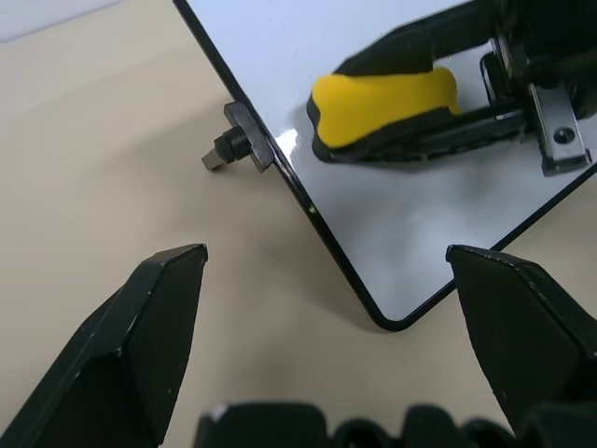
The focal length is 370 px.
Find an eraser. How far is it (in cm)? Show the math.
Position in the image: (383, 97)
Edge pixels: (319, 114), (457, 90)
Span in pixels = sqrt((457 - 319)^2 + (114 - 90)^2) = 140 px
Actual span ≈ 6.1 cm
Depth = focal length * actual span / span in pixels = 370 * 6.1 / 140 = 16.1 cm
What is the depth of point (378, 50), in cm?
14.9
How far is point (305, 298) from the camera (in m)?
0.176
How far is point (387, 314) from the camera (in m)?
0.154
